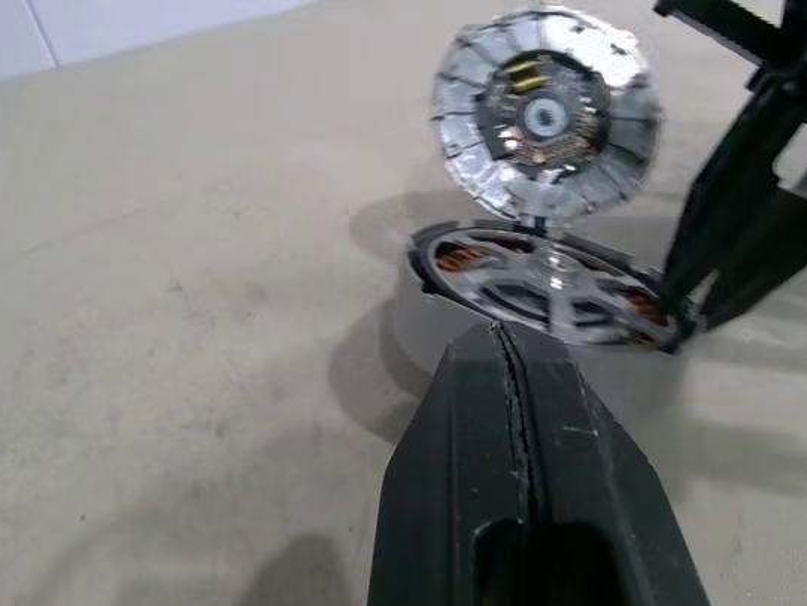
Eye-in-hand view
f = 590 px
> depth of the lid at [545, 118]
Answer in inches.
7.9
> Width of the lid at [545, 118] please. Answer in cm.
7.3
